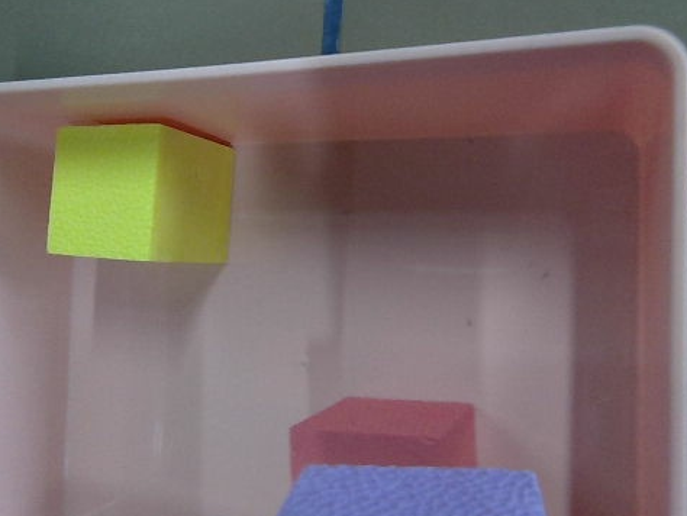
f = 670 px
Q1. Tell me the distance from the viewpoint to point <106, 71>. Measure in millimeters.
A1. Point <106, 71> sits about 388 millimeters away.

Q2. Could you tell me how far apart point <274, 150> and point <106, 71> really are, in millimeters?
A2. Straight line: 125 millimeters.

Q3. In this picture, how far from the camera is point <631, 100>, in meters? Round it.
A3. Close to 0.23 meters.

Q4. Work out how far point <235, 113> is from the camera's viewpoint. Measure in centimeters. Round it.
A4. 29 centimeters.

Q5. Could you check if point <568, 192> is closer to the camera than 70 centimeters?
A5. Yes.

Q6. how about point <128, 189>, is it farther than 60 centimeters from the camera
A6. No.

